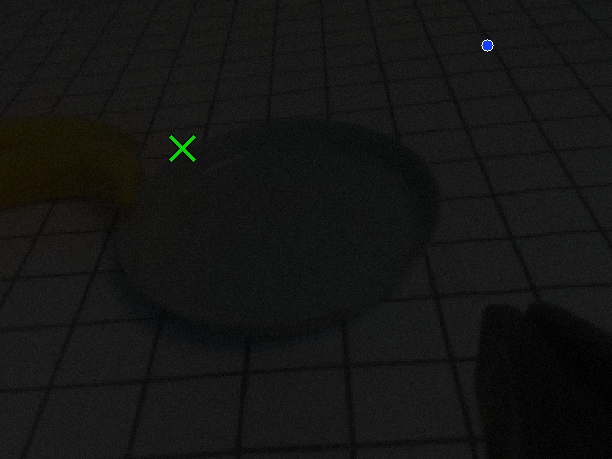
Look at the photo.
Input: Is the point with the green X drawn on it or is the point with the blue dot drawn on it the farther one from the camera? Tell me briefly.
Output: That's the point with the blue dot drawn on it.
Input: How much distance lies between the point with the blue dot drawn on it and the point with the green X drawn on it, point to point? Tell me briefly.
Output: Roughly 28.3 centimetres.
